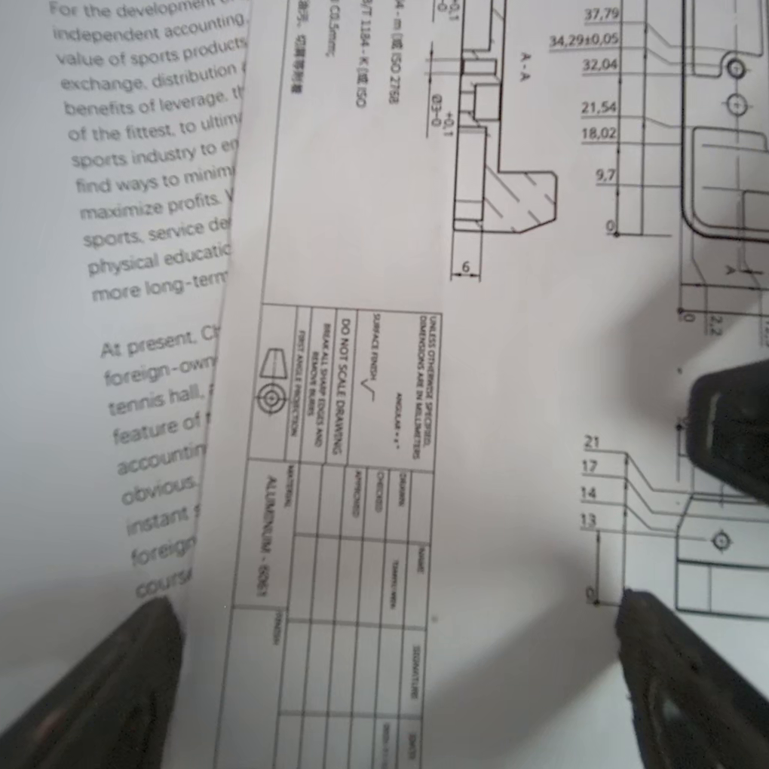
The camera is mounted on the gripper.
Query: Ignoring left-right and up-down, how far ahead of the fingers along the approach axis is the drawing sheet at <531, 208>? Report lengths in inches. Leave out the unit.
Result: 2.0
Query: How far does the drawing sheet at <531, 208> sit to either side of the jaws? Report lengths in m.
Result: 0.031 right
